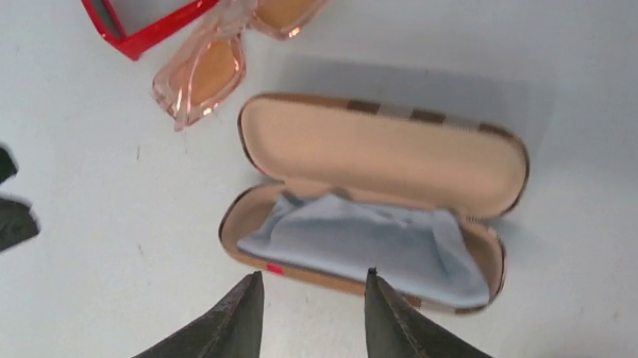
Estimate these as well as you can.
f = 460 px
What is the maximum extent of the pale blue cloth? 12.2 centimetres
What distance separates the case from the camera? 25.0 centimetres
